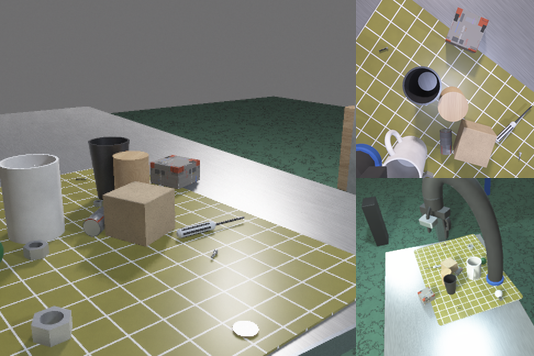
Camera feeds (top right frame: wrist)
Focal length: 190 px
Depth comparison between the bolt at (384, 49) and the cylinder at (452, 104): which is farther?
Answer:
the bolt
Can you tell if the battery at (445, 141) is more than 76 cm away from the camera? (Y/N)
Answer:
N
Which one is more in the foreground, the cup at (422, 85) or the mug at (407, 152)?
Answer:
the mug
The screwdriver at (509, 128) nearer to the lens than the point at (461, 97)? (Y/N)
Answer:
N
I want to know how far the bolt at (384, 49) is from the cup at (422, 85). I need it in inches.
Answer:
4.3 in
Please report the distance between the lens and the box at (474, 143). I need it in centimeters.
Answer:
36.3 cm
